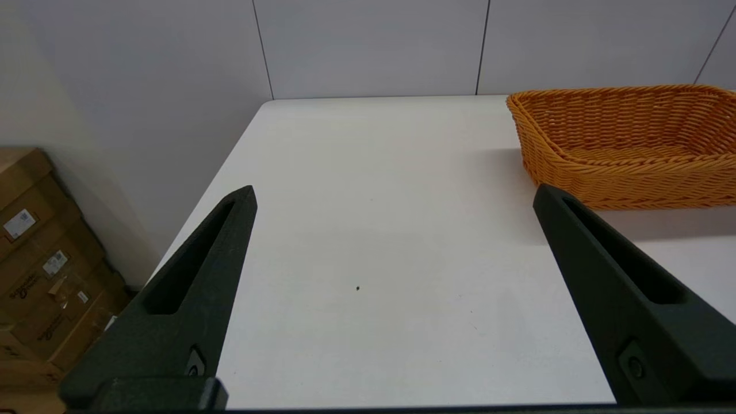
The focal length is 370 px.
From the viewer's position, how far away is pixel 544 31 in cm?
63.3

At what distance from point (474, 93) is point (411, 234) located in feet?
1.340

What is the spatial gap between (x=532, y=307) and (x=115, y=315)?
3.434ft

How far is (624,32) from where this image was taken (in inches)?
24.96

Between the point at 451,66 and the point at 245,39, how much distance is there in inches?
14.27

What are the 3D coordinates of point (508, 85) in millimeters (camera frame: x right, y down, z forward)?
(254, -238, 697)

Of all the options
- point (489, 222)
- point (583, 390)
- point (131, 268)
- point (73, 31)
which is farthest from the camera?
point (131, 268)

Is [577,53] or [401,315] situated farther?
[577,53]

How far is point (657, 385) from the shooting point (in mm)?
67

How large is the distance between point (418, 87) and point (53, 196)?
80.0cm

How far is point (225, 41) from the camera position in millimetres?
628

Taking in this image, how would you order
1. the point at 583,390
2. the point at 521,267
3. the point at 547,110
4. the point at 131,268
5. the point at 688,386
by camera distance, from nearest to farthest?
the point at 688,386 → the point at 583,390 → the point at 521,267 → the point at 547,110 → the point at 131,268

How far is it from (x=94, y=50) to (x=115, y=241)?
48.5cm

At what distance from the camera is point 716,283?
0.360 meters

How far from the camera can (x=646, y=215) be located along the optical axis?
17.25 inches

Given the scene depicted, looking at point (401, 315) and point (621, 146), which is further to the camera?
point (621, 146)

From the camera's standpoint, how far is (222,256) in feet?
0.295

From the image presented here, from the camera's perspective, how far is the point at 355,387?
289mm

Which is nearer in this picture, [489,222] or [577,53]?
[489,222]

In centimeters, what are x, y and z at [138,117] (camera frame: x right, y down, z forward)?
(-45.5, -18.3, 71.0)

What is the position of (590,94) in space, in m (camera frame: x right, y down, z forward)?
(0.294, -0.160, 0.498)

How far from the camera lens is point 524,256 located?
393 mm

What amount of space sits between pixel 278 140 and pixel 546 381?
0.485 metres
